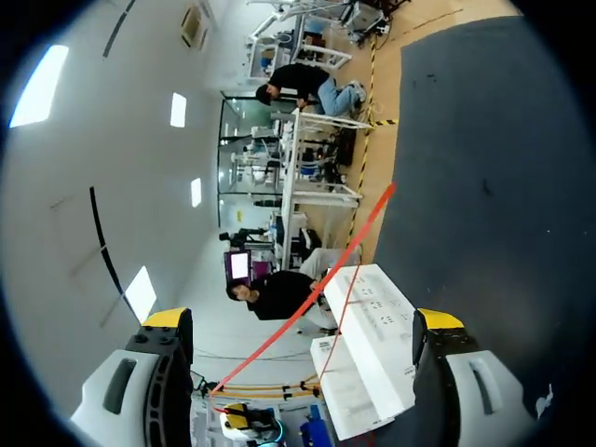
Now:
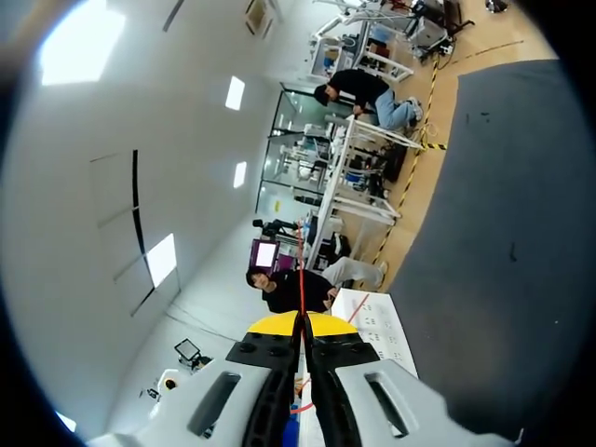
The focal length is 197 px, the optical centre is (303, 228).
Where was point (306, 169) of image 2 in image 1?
[260, 172]
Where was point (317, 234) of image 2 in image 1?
[284, 233]
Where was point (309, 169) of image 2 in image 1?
[263, 171]
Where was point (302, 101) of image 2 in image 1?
[244, 107]
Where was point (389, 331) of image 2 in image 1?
[388, 296]
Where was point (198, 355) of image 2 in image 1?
[204, 381]
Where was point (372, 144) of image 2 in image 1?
[320, 134]
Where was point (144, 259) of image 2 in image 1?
[124, 298]
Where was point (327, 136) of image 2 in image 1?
[275, 134]
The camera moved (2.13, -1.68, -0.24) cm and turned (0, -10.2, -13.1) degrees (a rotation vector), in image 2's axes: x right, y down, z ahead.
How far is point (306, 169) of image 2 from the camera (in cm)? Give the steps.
In image 1: (260, 172)
Lens distortion: small
With the camera's turn undone = (260, 172) rotated by (0, 10.2, 13.1) degrees = (309, 169)
Shift in x = 309 - 306 = 3 px, too small to triangulate
Depth: about 337.5 cm
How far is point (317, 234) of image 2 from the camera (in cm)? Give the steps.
In image 1: (284, 233)
Lens distortion: small
With the camera's turn undone = (284, 233) rotated by (0, 10.2, 13.1) degrees = (318, 233)
Shift in x = 318 - 317 = 1 px, too small to triangulate
Depth: about 193.9 cm
